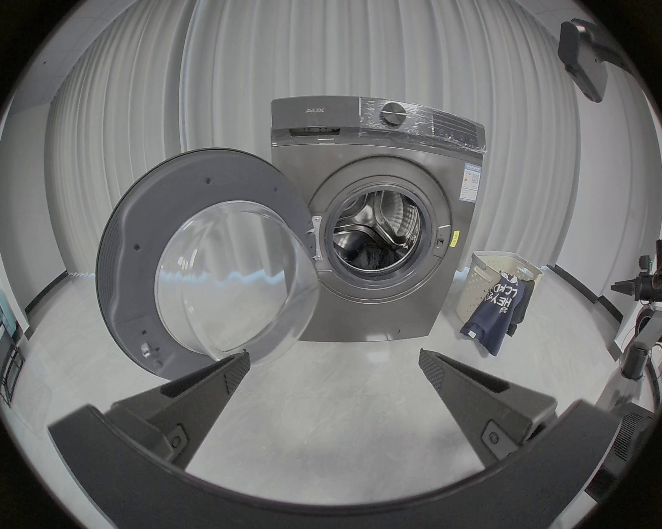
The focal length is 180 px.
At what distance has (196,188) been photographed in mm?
196

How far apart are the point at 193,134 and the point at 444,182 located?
3.969ft

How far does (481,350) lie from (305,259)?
88.4cm

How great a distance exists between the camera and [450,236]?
489mm

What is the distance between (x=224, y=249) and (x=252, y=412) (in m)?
0.551

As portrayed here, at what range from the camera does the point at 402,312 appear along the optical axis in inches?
24.63

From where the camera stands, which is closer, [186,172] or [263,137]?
[186,172]

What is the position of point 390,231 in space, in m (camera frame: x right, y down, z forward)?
(0.270, -0.147, 0.783)

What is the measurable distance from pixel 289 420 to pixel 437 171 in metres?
0.842

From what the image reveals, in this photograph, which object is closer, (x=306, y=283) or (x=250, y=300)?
(x=250, y=300)

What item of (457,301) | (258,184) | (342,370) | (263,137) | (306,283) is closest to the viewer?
(258,184)

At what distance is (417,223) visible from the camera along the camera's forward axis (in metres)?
0.532

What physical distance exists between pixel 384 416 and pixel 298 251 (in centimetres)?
57.2

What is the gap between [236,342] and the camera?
33.2cm

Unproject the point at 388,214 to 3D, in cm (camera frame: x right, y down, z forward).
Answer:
(25.3, -21.9, 74.9)

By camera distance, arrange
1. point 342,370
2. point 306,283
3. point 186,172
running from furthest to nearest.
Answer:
point 342,370 → point 306,283 → point 186,172

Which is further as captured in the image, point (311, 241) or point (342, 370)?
point (342, 370)

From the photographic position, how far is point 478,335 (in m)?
0.619

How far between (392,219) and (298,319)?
2.004 ft

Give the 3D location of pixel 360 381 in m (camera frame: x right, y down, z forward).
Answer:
(0.107, 0.424, 0.564)

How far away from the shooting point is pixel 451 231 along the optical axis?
0.480m

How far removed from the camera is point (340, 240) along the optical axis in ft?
2.654

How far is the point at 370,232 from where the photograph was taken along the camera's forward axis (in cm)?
78.4
